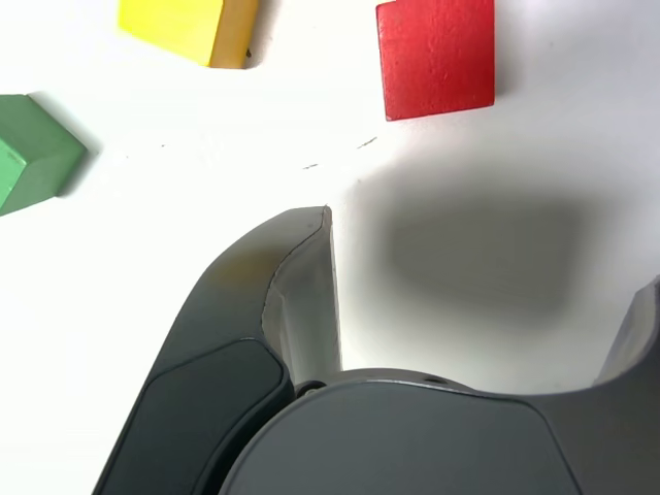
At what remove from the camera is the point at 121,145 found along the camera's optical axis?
0.706 ft

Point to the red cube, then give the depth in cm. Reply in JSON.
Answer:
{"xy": [435, 57], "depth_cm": 14.2}

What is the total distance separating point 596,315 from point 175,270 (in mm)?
238

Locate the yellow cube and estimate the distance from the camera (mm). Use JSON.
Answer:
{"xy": [187, 30], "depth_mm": 150}

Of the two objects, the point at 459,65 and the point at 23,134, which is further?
the point at 23,134

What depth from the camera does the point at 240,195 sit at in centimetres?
21.6

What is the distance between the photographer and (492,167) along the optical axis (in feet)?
0.633

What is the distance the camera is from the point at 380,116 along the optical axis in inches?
7.52

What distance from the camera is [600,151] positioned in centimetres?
18.4

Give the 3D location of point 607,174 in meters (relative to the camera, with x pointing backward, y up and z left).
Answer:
(-0.187, 0.034, -0.132)

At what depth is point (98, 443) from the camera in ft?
1.028

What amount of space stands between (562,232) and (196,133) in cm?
19.2

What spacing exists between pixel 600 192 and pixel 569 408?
0.171 metres

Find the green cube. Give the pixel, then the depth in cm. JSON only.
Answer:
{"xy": [34, 149], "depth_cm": 18.9}

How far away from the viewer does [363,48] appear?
181 millimetres

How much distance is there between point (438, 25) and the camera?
138 millimetres

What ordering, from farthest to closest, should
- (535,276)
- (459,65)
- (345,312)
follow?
(345,312)
(535,276)
(459,65)

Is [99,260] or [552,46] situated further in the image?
[99,260]

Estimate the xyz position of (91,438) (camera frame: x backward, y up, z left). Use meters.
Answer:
(-0.312, -0.150, 0.185)

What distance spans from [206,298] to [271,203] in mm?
134
